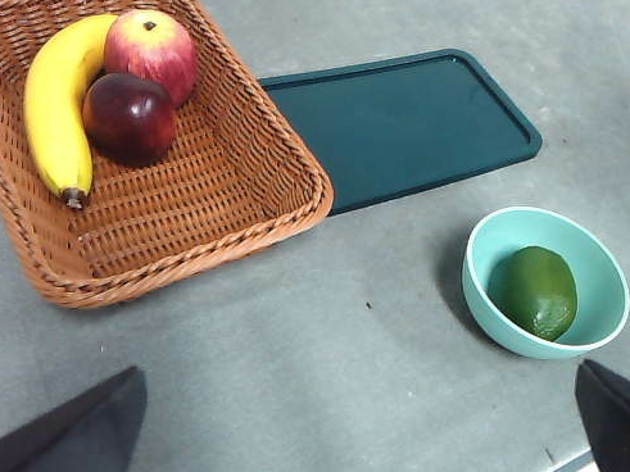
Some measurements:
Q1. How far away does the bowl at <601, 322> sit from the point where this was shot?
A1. Roughly 41.7 centimeters.

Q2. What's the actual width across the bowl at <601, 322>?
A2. Roughly 12.0 centimeters.

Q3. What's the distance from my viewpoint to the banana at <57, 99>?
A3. Roughly 41.1 centimeters.

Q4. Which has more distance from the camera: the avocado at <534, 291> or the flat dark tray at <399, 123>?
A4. The flat dark tray.

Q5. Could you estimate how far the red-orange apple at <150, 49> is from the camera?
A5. Roughly 43.0 centimeters.

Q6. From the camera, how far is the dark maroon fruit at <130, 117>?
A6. Roughly 40.5 centimeters.

